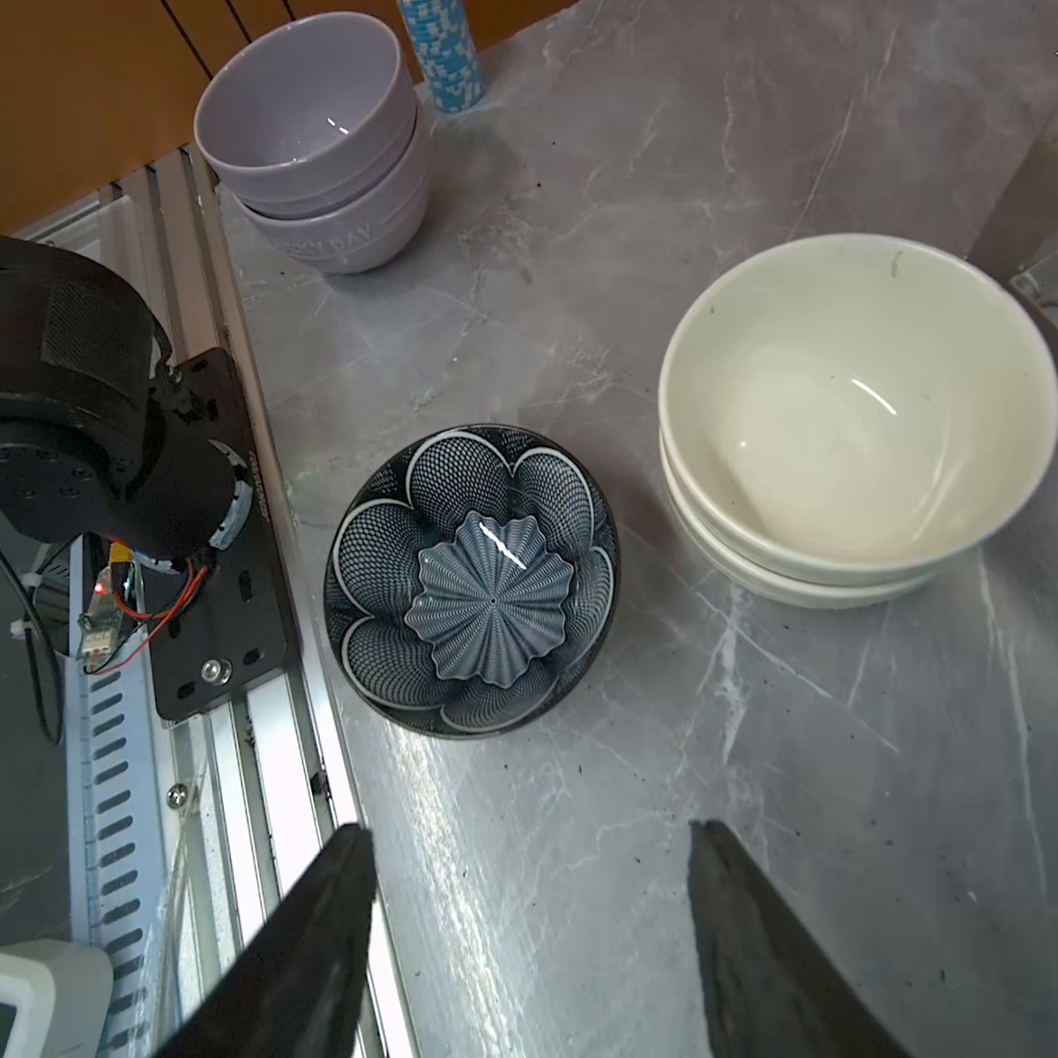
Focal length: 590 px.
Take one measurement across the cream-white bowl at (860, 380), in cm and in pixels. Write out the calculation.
True size ≈ 11.5 cm
Opposite edges: (858, 234), (858, 585)
Size in the image = 585 - 234 = 351 px
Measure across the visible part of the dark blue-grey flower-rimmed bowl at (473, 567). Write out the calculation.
True size ≈ 11.3 cm
Opposite edges: (408, 727), (536, 433)
Size in the image = √((536 - 408)² + (727 - 433)²) = 321 px
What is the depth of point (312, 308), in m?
0.370
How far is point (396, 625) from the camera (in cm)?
24.9
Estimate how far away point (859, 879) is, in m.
0.213
